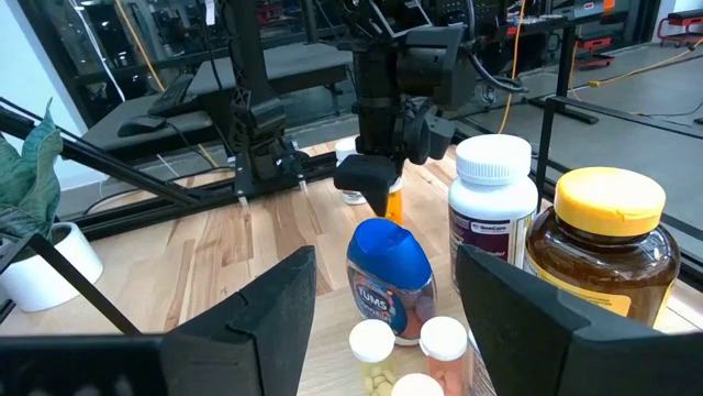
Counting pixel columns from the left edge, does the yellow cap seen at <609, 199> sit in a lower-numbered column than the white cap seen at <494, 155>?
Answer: No.
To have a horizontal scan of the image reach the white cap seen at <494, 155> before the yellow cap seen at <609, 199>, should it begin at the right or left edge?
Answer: Left.
